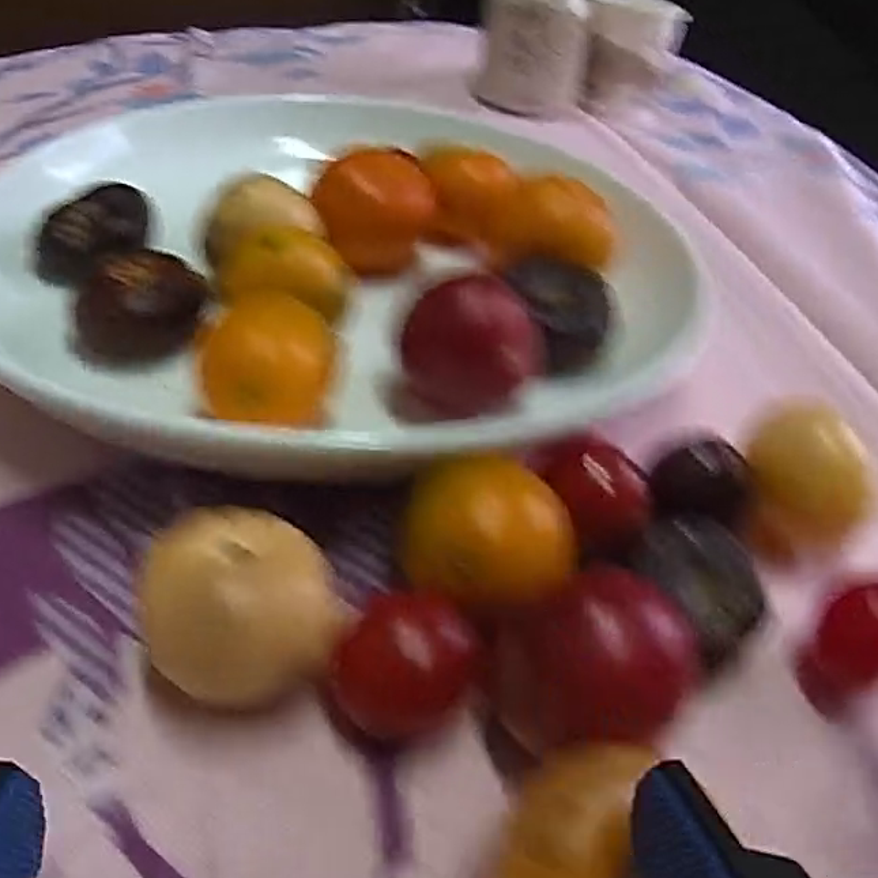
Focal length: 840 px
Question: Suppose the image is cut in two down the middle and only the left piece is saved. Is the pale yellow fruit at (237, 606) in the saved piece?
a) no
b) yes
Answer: b

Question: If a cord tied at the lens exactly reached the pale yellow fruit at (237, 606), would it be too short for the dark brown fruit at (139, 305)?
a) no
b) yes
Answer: b

